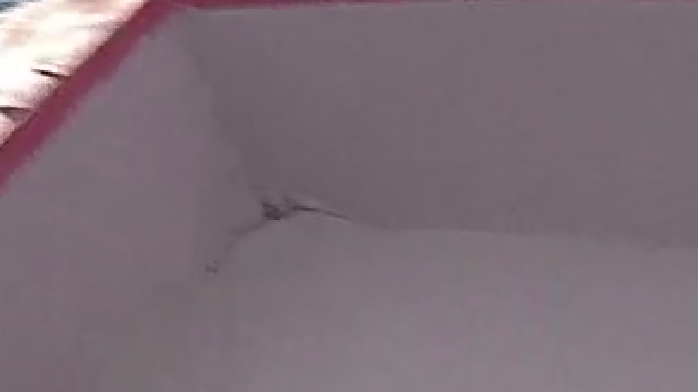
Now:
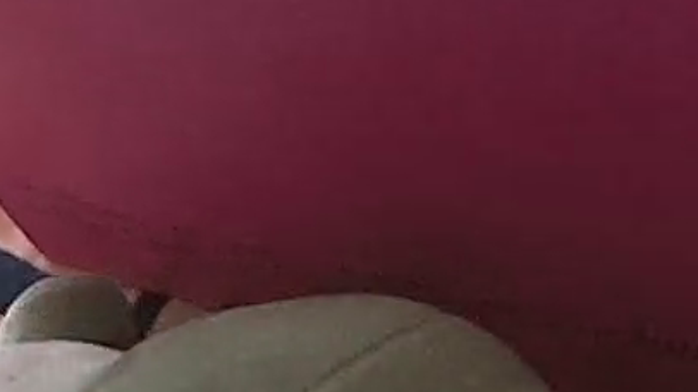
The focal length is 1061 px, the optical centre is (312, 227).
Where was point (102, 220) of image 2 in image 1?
out of view
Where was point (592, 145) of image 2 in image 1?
out of view
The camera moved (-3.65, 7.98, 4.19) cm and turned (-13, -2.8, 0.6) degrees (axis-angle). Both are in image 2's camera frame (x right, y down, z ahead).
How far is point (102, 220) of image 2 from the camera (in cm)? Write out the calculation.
In image 1: out of view, so can't triangulate
Estimated depth ~ 21.1 cm
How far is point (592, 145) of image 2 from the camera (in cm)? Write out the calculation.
In image 1: out of view, so can't triangulate
Estimated depth ~ 12.0 cm
